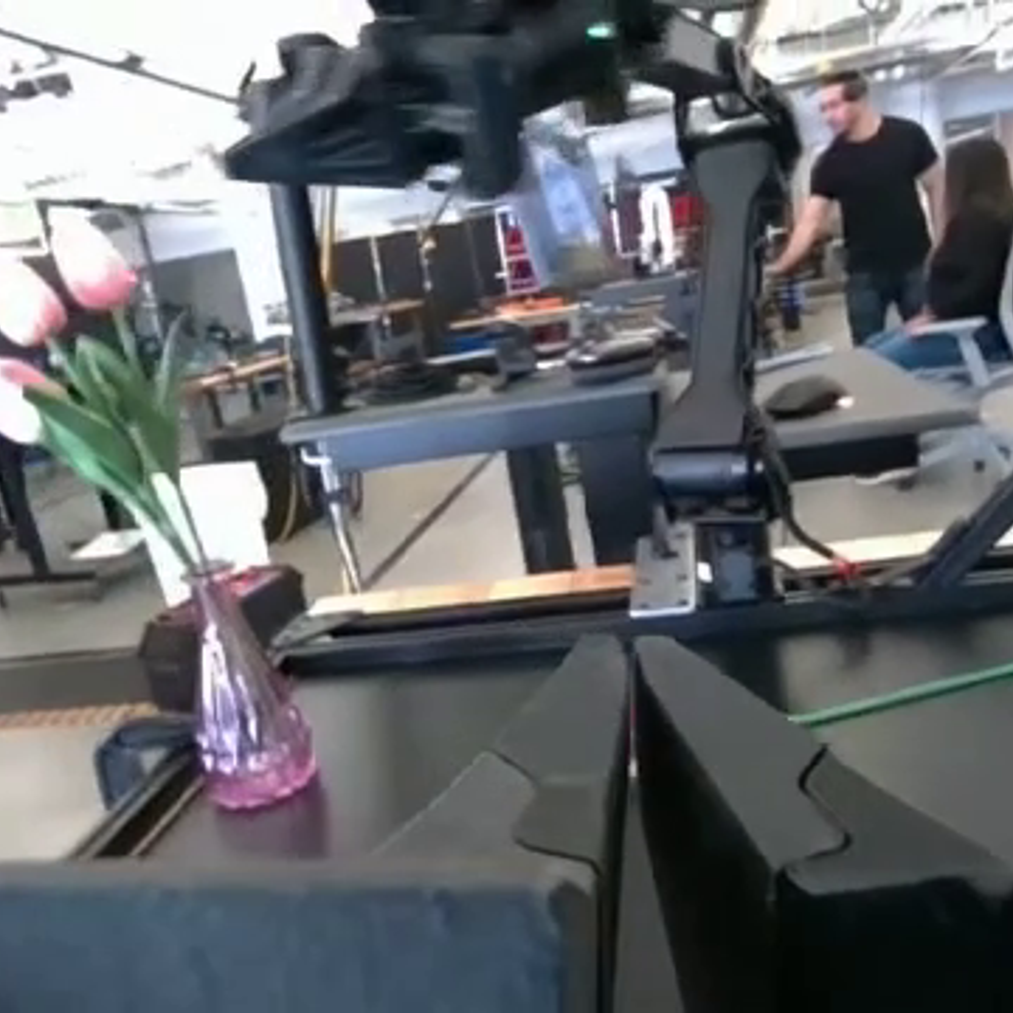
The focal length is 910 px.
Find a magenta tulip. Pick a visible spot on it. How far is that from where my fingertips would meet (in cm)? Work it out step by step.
Where the fingertips would meet: pixel (633, 674), depth ≈ 11.0 cm
Magenta tulip: pixel (99, 279), depth ≈ 48.4 cm
Forward = object depth - fingertip depth = 48.4 - 11.0 = 37.4 cm
Right of the fingertips ≈ -25.0 cm
Down from the fingertips ≈ -14.5 cm
Total distance = √(forward² + right² + down²) = √(37.4² + (-25.0)² + (-14.5)²) = 47.3 cm
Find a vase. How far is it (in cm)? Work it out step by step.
Position in the image: (254, 744)
Opposite edges: (219, 567), (266, 802)
Size in the image = √((266 - 219)² + (802 - 567)²) = 240 px
True size ≈ 14.2 cm
Depth = focal length · true size / size in the image = 910 · 14.2 / 240 = 53.8 cm
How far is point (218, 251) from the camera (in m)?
4.83
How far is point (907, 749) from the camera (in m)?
0.49
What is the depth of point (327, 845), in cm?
49.6
